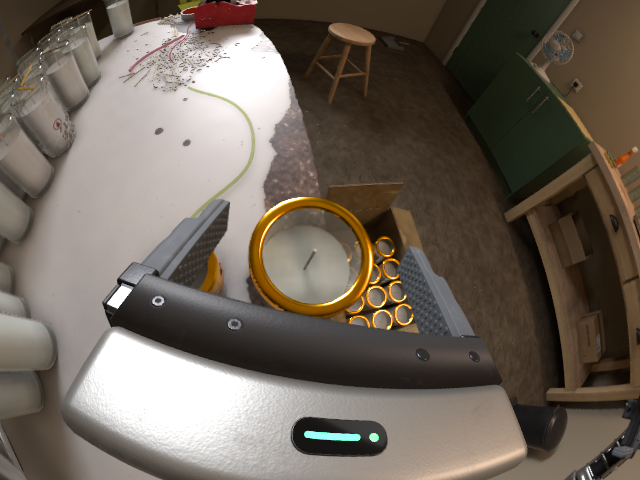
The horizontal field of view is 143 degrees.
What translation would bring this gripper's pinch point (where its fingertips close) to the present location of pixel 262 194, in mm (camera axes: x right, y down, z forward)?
(-82, -64, 206)

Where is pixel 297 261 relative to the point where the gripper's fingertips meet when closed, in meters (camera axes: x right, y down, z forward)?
(-0.018, 0.019, 0.056)

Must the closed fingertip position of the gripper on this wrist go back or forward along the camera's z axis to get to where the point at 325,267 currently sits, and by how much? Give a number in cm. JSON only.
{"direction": "forward", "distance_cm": 5.8}

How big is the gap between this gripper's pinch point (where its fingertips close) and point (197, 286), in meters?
0.217

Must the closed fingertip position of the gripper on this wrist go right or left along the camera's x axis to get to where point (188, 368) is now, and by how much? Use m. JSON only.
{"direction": "left", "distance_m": 0.026}

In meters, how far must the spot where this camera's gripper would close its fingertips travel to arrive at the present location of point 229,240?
0.209

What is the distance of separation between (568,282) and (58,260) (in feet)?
7.387

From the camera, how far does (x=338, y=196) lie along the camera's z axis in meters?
0.887

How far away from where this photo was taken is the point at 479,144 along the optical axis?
1733 millimetres

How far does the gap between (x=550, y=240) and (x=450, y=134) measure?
1063 mm

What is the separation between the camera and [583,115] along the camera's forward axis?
986mm

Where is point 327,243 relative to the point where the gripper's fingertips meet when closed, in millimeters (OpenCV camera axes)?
(7, 4, 64)

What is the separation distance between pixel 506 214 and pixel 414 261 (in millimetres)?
1842

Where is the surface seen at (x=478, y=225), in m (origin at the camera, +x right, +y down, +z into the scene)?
(0.988, -0.090, 1.391)

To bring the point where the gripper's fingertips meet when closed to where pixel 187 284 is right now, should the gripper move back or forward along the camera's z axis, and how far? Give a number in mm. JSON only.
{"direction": "back", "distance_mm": 56}

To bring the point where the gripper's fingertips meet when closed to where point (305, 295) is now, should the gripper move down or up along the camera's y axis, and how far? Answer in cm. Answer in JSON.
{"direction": "down", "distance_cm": 4.5}

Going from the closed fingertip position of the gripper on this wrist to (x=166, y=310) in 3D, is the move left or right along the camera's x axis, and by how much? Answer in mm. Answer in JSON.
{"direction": "left", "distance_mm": 36}

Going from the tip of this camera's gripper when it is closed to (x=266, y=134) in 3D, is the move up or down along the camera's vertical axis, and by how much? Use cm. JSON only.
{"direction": "up", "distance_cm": 17.6}

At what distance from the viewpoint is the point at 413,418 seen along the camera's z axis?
44mm

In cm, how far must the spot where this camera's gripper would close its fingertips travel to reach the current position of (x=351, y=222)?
4.0
